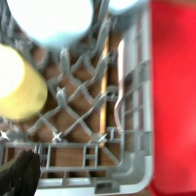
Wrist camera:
The yellow cup at (1, 81) lies ahead of the gripper tips, along the gripper axis, by 90 mm.
With respect to the fingers, the yellow cup at (1, 81) is located on the left.
In the gripper frame, the vertical correction needed to align with the yellow cup at (1, 81) is 12 mm up.
